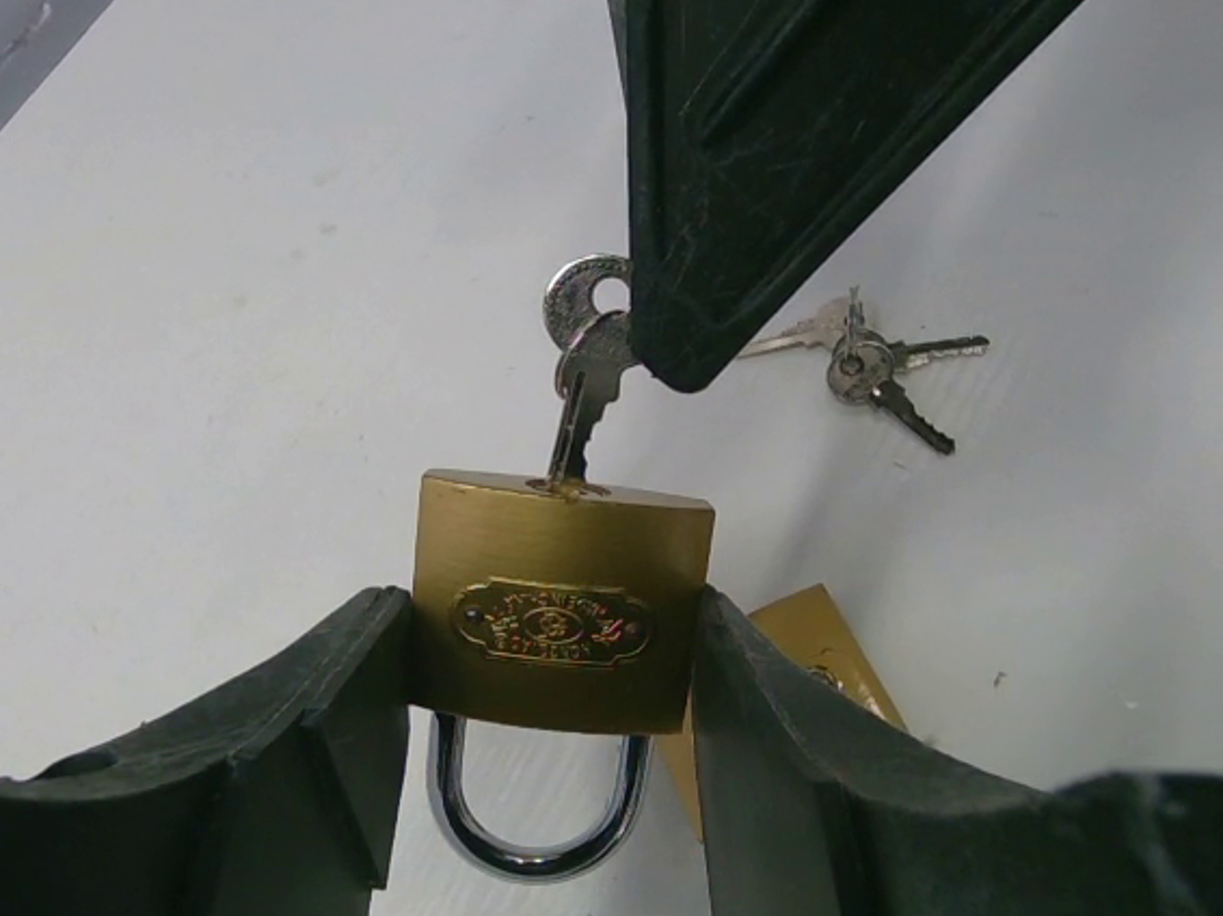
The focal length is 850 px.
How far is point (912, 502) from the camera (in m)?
0.231
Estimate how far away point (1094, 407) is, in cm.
22.7
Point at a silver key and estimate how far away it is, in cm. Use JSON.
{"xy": [593, 368], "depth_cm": 14.1}
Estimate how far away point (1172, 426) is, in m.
0.219
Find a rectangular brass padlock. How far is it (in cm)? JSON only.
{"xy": [558, 595], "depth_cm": 13.3}
